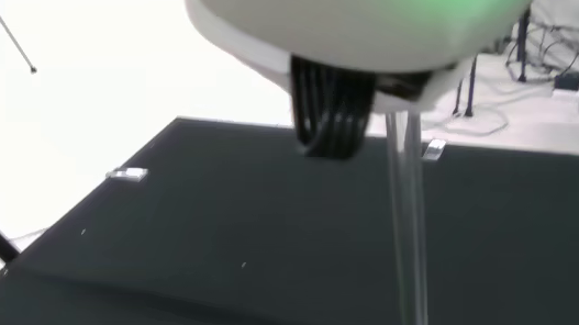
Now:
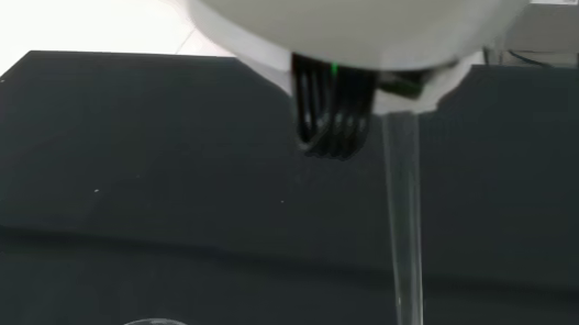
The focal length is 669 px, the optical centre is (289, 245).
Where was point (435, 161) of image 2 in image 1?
out of view
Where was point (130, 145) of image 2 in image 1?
[274, 219]
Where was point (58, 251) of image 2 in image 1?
[207, 324]
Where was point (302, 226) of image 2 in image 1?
[455, 322]
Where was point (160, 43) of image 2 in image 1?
[270, 104]
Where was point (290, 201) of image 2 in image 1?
[441, 293]
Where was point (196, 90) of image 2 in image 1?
[337, 168]
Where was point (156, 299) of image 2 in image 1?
out of view
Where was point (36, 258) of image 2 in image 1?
out of view
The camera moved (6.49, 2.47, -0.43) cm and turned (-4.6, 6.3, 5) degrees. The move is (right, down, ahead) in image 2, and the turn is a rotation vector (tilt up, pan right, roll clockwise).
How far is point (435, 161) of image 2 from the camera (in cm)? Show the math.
In image 1: out of view, so can't triangulate
Estimated depth ≈ 61.2 cm
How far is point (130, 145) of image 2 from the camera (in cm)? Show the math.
In image 1: (274, 219)
Lens distortion: small
Without the rotation = (274, 219) rotated by (4.6, -6.3, -5) degrees = (195, 169)
Shift in x = 195 − 130 = 65 px
Pixels from centre = 195 − 289 = -94 px
Depth = (focal length × move right − pixels from centre × move ahead) ÷ shift = (669 × 6.49 − (-94) × (-0.43)) ÷ 65 = (4341.81 − 40.42) ÷ 65 = 4301.39 ÷ 65 = 66.2 cm
